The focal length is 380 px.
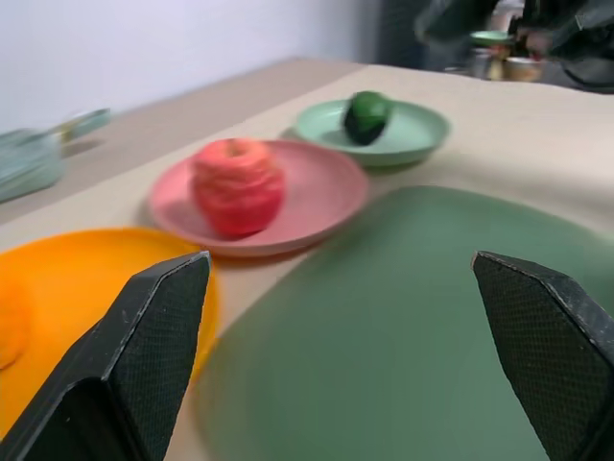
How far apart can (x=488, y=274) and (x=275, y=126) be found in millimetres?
470

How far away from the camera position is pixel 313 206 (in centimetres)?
33.8

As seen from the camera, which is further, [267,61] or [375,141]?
[267,61]

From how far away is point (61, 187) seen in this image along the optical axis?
0.395 m

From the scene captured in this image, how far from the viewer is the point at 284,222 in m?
0.320

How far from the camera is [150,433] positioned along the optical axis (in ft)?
0.211

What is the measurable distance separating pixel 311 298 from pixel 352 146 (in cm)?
25.9

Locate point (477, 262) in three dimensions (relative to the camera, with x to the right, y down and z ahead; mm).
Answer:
(45, 8, 99)

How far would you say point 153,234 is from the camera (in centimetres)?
28.9

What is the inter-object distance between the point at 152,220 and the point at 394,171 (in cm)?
24.9

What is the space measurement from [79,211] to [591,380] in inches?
15.53

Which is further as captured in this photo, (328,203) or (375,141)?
(375,141)

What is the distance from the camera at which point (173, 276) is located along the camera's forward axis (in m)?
0.078

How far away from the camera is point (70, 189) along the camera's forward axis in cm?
39.1

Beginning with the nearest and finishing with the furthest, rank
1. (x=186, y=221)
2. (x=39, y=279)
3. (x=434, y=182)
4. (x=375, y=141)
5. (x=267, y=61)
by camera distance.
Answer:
(x=39, y=279) < (x=186, y=221) < (x=434, y=182) < (x=375, y=141) < (x=267, y=61)

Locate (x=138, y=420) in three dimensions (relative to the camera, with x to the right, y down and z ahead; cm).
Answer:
(-2.7, 3.1, 6.1)

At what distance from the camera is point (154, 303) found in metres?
0.069

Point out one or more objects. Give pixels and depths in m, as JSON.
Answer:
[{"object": "round green-and-black fruit", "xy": [366, 115], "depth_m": 0.439}, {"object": "light green plate", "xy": [418, 134], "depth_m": 0.484}]
